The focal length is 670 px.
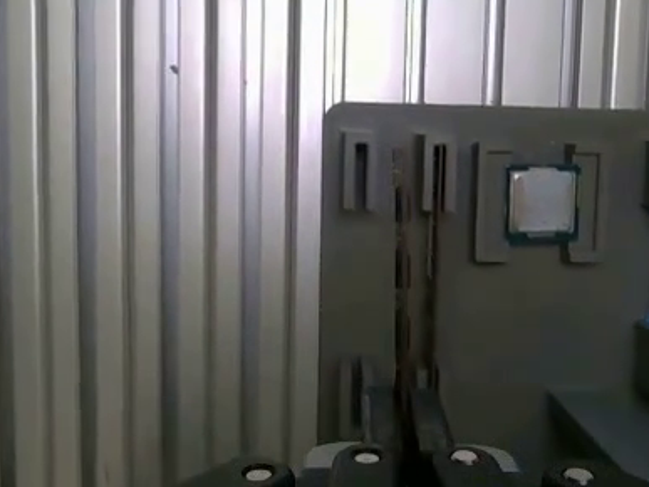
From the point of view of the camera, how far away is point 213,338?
33.1cm

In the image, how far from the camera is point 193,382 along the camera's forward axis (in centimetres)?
33.4

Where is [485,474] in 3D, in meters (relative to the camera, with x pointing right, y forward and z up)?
(0.026, 0.107, -0.037)

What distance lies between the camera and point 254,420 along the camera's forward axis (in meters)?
0.338

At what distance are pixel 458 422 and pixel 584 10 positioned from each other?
21.2cm

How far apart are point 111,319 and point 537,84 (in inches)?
9.32

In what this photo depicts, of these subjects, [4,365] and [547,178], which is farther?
[4,365]

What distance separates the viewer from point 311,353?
13.06 inches

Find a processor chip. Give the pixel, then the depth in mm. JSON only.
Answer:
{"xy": [542, 202], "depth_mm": 306}

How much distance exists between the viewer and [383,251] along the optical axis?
0.317 m

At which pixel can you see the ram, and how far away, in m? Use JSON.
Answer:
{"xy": [399, 288], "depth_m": 0.320}

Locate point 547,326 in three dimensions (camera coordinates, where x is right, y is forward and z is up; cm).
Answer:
(11.1, 32.6, -4.1)

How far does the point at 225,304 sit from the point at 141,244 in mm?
50

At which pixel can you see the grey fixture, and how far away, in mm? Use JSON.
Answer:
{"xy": [522, 346], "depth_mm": 328}

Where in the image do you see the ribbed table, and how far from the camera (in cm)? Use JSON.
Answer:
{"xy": [67, 229], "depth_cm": 32.1}

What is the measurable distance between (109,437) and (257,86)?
7.36 inches

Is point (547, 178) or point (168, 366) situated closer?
point (547, 178)

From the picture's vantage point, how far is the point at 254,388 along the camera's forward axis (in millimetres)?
335

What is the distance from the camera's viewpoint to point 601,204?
12.20 inches

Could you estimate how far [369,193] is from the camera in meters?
0.311
